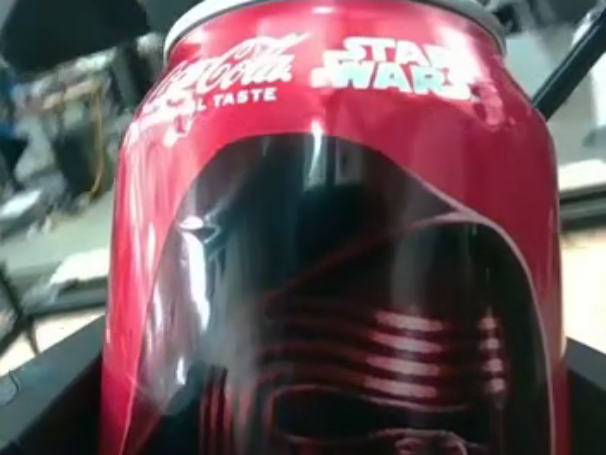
### Please compare the spot at (57, 309) and the spot at (462, 78) and say which is nearer to the camera.
Options: the spot at (57, 309) | the spot at (462, 78)
the spot at (462, 78)

### I want to know how far the spot at (97, 371) is from the camera.
Options: 19 millimetres | 38 millimetres | 9 millimetres | 76 millimetres
76 millimetres

### Compute the depth of the spot at (47, 126) in camera coordinates.
Options: 4308 millimetres | 7104 millimetres | 11716 millimetres
4308 millimetres

### Looking at this photo, what's the depth of the spot at (186, 436)?
Options: 550 millimetres | 268 millimetres | 63 millimetres | 130 millimetres
63 millimetres

